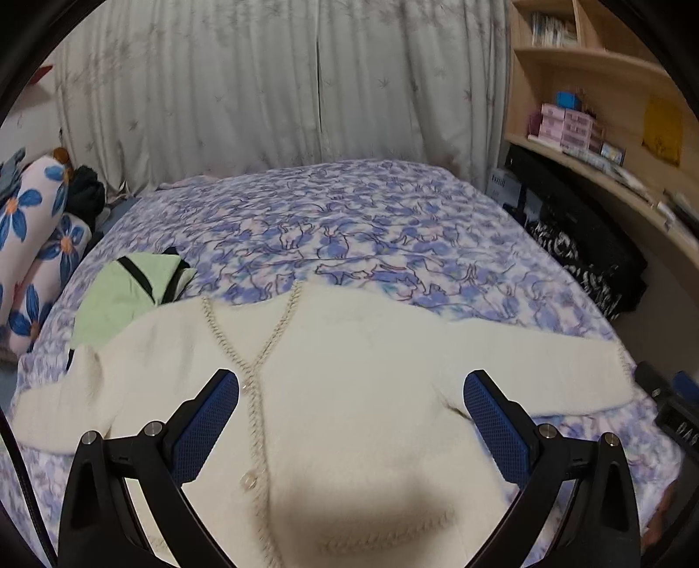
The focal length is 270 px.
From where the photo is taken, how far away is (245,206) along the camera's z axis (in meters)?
0.76

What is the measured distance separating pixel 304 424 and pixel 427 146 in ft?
4.35

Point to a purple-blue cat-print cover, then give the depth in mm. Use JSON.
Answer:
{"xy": [371, 226], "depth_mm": 644}

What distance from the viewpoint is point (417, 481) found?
0.23m

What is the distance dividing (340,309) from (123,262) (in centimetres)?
54.2

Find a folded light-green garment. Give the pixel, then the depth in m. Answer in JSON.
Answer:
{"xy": [131, 292], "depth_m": 0.436}

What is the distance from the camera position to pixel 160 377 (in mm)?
320

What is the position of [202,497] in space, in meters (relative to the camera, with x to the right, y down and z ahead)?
(-0.160, 0.222, 0.201)

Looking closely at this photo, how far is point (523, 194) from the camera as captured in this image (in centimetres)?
93.1

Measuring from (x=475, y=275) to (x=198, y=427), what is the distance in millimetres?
549

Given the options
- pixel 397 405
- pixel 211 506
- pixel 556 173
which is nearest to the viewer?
pixel 211 506

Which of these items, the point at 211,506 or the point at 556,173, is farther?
the point at 556,173

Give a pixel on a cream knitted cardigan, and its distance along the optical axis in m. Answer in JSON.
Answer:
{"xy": [350, 371], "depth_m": 0.347}

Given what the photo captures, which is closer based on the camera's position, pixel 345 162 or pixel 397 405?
pixel 397 405

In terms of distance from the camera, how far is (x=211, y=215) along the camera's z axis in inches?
28.87

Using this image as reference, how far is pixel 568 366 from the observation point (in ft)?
1.08

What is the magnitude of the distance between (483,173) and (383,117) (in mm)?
548

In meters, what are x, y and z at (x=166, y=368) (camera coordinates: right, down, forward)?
(-0.278, 0.110, 0.334)

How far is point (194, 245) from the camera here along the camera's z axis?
60.1cm

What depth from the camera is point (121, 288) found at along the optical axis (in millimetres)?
435

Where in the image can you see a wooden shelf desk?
[611, 131]
